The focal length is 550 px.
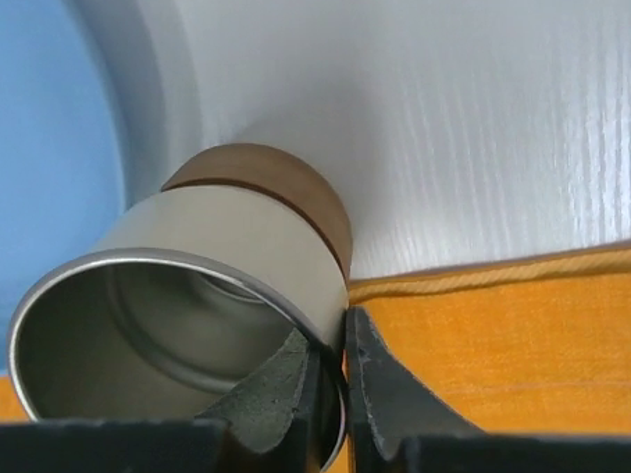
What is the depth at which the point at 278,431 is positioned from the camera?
0.231 ft

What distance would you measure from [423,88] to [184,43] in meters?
0.081

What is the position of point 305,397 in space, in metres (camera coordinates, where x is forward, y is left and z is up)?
(0.086, 0.002, -0.025)

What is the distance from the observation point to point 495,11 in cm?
15.8

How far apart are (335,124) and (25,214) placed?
0.133 m

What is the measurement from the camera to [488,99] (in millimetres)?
168

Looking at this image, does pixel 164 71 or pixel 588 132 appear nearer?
pixel 588 132

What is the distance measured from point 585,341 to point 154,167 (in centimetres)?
16.9

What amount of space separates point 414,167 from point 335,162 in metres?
0.027

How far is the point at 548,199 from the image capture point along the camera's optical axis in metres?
0.174

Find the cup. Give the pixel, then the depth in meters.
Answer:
(232, 245), 0.119 meters

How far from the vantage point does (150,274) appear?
6.58 inches

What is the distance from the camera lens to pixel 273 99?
0.185 m

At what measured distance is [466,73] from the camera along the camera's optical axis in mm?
167

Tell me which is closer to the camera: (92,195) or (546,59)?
(546,59)

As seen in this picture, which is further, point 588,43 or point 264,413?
point 588,43

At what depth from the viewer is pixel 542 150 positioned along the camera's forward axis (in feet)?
0.555

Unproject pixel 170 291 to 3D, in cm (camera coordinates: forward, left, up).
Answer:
(17.4, 4.5, -1.7)
